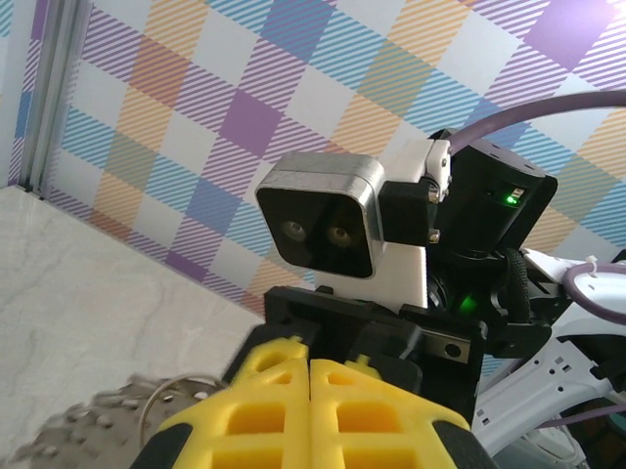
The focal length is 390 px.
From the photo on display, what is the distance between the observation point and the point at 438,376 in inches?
6.18

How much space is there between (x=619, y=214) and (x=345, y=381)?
2.515 feet

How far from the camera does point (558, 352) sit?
423 millimetres

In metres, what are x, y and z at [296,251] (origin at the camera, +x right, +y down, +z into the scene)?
(-0.004, 0.006, 0.158)

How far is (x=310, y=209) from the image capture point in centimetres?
13.6

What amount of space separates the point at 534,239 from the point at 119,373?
69.6cm

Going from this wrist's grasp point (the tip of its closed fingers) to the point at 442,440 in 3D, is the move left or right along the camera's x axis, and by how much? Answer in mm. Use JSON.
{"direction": "right", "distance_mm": 20}

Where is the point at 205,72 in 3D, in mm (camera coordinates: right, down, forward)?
(-171, -274, 641)

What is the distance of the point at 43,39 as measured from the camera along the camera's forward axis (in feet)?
2.032

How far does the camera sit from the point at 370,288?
0.172m

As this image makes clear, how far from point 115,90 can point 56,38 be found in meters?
0.110

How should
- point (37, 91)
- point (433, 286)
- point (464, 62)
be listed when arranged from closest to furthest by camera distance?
point (433, 286)
point (464, 62)
point (37, 91)

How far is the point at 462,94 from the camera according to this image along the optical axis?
1.969ft

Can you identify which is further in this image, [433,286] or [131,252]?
[131,252]

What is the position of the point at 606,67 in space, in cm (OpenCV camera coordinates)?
(44.2, -24.8, 56.1)

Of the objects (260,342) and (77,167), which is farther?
(77,167)

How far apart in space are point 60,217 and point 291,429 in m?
0.766

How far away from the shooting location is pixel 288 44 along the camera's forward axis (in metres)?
0.607

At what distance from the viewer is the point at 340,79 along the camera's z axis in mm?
616

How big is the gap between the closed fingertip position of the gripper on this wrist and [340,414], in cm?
2.3

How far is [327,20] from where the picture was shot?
0.586m

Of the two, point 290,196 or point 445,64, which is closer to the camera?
point 290,196

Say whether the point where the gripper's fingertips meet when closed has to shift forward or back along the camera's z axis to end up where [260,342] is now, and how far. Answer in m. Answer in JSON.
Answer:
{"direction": "forward", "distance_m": 0.054}

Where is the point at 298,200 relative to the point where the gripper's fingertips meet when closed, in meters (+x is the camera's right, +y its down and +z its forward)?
(-0.004, -0.048, 0.043)

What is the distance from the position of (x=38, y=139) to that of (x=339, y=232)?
2.535 feet

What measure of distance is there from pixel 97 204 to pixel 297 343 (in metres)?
0.760

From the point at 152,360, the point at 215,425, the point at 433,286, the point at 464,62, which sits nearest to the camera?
the point at 215,425
